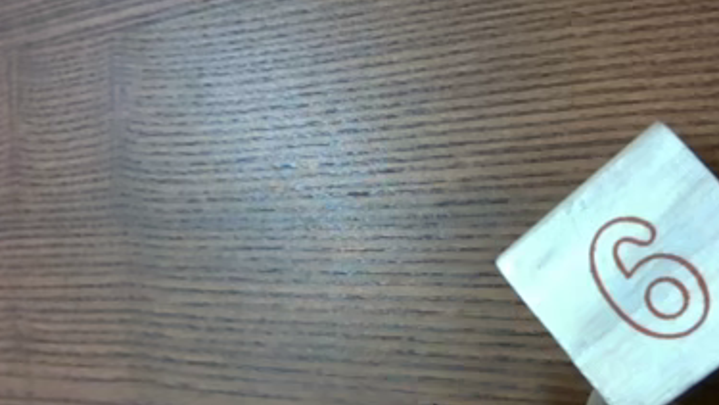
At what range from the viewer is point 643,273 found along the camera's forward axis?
78mm

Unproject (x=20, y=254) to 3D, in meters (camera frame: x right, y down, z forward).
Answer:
(-0.089, 0.014, 0.178)

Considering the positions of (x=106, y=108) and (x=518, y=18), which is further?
(x=106, y=108)

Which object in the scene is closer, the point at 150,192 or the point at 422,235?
the point at 422,235

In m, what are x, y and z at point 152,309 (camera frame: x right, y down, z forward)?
(-0.049, 0.026, 0.157)

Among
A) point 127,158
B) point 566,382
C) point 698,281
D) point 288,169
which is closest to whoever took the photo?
point 698,281

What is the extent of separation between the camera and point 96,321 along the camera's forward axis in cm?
16.5

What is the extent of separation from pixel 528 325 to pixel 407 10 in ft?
0.22

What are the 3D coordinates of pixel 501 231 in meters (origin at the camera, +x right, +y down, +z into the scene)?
(0.028, 0.006, 0.118)

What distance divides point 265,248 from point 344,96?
0.04 m

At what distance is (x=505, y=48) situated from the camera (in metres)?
0.12

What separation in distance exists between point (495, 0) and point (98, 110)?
0.340ft

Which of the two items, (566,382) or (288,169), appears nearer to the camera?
(566,382)

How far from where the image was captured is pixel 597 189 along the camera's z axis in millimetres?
81

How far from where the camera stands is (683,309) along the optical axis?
0.249 feet

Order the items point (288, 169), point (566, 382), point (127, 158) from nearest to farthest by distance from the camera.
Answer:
1. point (566, 382)
2. point (288, 169)
3. point (127, 158)

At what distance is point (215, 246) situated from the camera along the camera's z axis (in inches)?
5.86

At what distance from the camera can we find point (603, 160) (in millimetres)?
109

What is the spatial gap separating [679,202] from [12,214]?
16.9 cm

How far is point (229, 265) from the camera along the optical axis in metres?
0.15

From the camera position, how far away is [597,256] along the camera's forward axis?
81mm

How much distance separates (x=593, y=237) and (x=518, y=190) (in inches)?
1.41

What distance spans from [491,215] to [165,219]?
0.08 m
